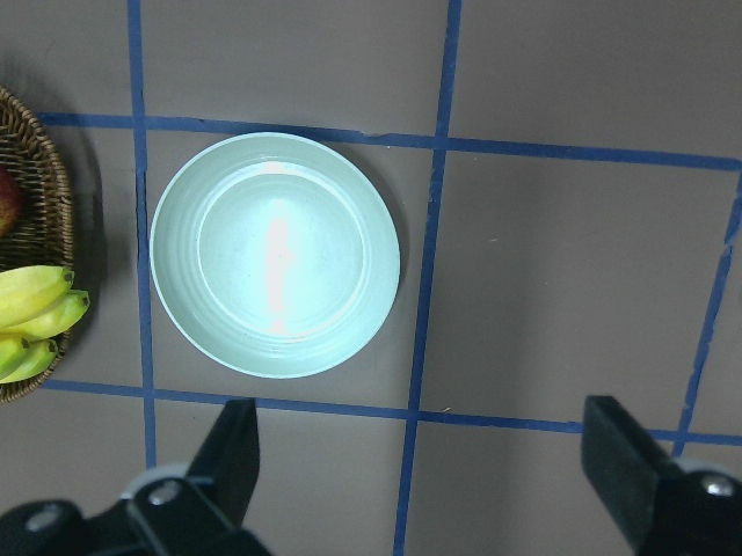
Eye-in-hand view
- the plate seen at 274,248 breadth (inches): 8
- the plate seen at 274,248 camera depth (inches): 17
